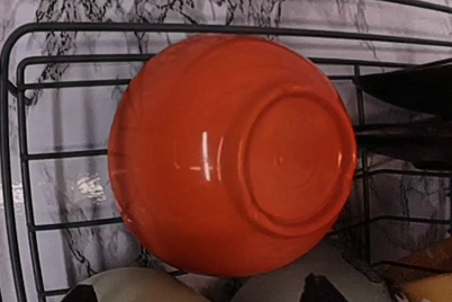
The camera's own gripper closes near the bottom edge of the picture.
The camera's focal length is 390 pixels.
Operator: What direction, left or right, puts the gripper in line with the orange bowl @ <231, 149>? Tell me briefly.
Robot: Measured against the claw, the orange bowl @ <231, 149> lies right.
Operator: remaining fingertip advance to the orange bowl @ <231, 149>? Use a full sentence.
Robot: The forward offset of the orange bowl @ <231, 149> from the gripper's fingertips along the gripper's pointing direction is 1.8 inches.
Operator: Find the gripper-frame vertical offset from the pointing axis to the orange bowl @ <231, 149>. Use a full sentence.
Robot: According to the wrist camera, the orange bowl @ <231, 149> sits relative to the claw's center line at 0.7 inches up.
